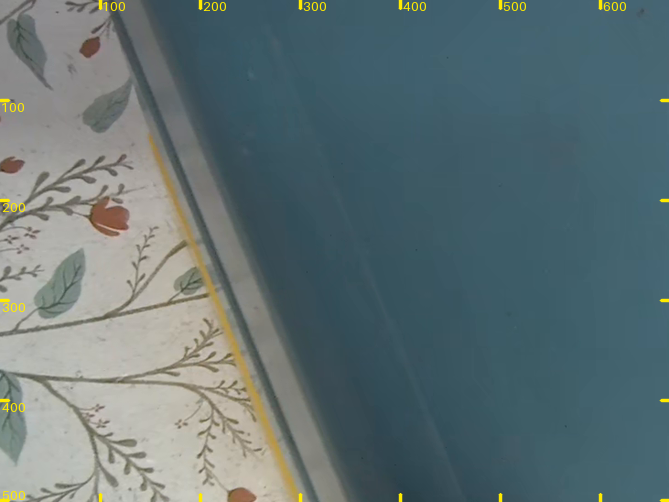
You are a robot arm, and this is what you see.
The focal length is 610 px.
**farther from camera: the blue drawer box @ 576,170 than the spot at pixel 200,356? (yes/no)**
No

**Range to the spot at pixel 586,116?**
Roughly 10.9 cm

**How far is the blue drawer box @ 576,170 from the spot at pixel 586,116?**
Roughly 1.1 cm

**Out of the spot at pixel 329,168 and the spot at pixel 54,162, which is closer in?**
The spot at pixel 329,168

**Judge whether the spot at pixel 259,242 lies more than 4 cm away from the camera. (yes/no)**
Yes

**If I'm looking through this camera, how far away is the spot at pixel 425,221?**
Roughly 9.9 cm

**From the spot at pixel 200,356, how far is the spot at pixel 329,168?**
Roughly 22.8 cm

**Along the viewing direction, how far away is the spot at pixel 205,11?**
Roughly 9.6 cm

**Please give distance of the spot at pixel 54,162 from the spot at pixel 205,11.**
Roughly 24.5 cm

